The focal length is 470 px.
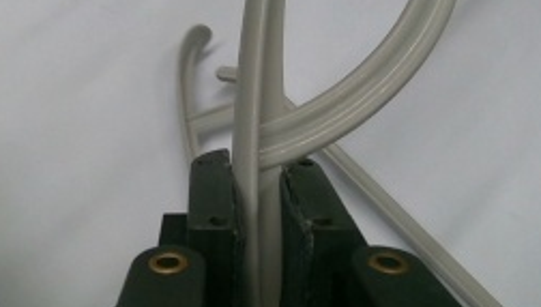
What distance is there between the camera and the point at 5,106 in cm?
29.8

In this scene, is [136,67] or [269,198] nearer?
[269,198]

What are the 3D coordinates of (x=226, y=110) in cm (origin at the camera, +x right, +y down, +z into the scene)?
(-2.9, -2.7, 29.6)

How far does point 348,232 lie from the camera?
7.8cm

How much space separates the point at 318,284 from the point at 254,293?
1.6cm

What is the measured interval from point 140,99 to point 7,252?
0.125 meters

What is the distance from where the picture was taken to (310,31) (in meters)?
0.328

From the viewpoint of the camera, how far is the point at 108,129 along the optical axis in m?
0.289

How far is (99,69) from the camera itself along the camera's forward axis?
312 millimetres

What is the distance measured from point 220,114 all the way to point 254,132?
0.208m

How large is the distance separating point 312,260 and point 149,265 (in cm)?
2.6

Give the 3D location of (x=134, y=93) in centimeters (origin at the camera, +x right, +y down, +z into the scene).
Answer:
(-9.1, -4.0, 30.3)

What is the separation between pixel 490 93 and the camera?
0.997ft

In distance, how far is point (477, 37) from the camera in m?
0.325

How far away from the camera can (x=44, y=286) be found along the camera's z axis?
24.1 centimetres

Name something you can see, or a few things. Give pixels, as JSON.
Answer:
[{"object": "hanger bar", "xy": [260, 108]}]

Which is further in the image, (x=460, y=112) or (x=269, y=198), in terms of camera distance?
(x=460, y=112)

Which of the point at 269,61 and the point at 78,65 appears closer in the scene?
the point at 269,61
